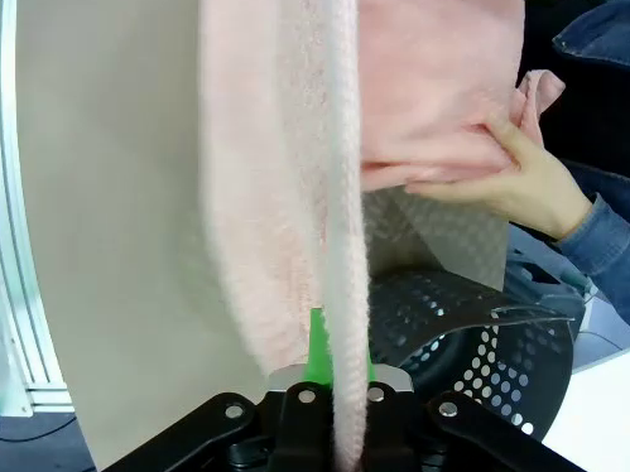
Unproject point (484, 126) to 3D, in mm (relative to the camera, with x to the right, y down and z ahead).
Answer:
(179, -115, 453)

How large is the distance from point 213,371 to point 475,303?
32.8 centimetres

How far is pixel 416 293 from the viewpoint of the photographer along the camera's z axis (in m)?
0.461

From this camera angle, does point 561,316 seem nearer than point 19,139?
Yes

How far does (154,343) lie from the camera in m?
0.514

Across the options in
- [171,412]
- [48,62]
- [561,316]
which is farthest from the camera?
[171,412]

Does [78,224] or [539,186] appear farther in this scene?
[78,224]

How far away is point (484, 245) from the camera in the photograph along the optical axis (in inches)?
22.86

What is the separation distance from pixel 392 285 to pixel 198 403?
28.5 centimetres

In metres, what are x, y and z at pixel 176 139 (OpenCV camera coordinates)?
(-0.147, -0.101, 0.462)

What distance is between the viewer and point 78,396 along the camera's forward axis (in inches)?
20.01

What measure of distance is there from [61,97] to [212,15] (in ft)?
0.615

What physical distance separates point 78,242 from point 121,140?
124 millimetres

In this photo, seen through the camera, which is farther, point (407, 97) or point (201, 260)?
point (201, 260)

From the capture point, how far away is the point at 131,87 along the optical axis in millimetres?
437

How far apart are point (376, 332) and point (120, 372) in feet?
1.042

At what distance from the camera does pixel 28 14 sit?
0.387m

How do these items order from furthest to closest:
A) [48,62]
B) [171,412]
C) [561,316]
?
1. [171,412]
2. [48,62]
3. [561,316]

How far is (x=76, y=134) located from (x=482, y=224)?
19.78 inches

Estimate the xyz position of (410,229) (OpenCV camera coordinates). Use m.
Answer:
(0.117, -0.008, 0.549)

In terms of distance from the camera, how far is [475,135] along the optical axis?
0.450m

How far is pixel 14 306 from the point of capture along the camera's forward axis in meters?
0.594

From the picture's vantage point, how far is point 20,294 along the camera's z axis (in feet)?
1.948
